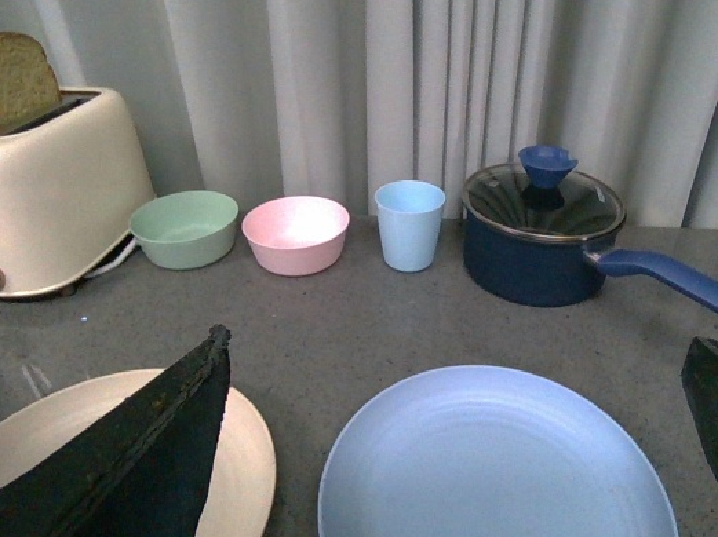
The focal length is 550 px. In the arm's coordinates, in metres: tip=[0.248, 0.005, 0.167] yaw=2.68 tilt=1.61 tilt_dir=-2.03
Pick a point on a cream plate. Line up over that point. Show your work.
Cream plate: at (10, 449)
Going straight down, the gripper lands: below the picture
Gap right in the picture ≈ -0.286 m
Gap up in the picture ≈ 0.180 m
Picture right, in the arm's axes = (cos(yaw), sin(yaw)) = (cos(2.68), sin(2.68)) = (-0.895, 0.445)
Picture up, in the arm's axes = (-sin(yaw), cos(yaw)) = (-0.445, -0.895)
Move = gap right × picture right + gap up × picture up = -0.286 × (-0.895, 0.445) + 0.180 × (-0.445, -0.895) = (0.176, -0.288) m
Target = tip + move = (0.248, 0.005) + (0.176, -0.288) = (0.424, -0.283) m
Distance to move = √(0.176² + (-0.288)²) = 0.338 m
Already lined up (within 0.02 m)? 0.338 ≥ 0.02, so no
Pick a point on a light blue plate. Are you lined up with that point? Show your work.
Light blue plate: at (466, 457)
Going straight down, the gripper lands: below the picture
Gap right in the picture ≈ 0.029 m
Gap up in the picture ≈ 0.193 m
Picture right, in the arm's axes = (cos(yaw), sin(yaw)) = (cos(2.68), sin(2.68)) = (-0.895, 0.445)
Picture up, in the arm's axes = (-sin(yaw), cos(yaw)) = (-0.445, -0.895)
Move = gap right × picture right + gap up × picture up = 0.029 × (-0.895, 0.445) + 0.193 × (-0.445, -0.895) = (-0.112, -0.160) m
Target = tip + move = (0.248, 0.005) + (-0.112, -0.160) = (0.136, -0.155) m
Distance to move = √((-0.112)² + (-0.160)²) = 0.195 m
Lined up (within 0.02 m)? 0.195 ≥ 0.02, so no
